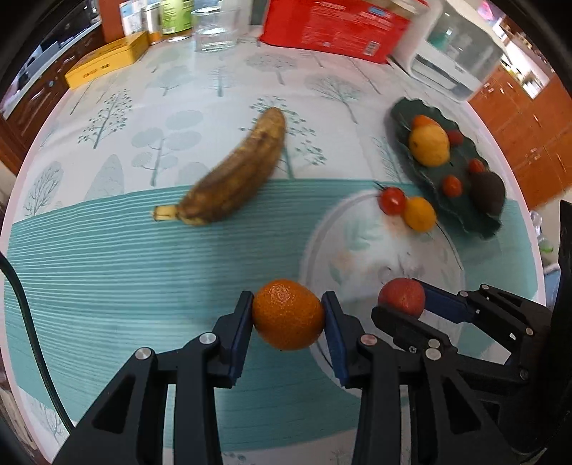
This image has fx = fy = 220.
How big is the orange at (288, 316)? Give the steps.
Physical span ≈ 3.8 cm
Edge pixels: (256, 292), (317, 338)
Span in the image = √((317 - 256)² + (338 - 292)²) = 76 px
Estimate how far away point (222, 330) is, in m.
0.085
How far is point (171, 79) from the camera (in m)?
0.221
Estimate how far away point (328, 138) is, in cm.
21.8
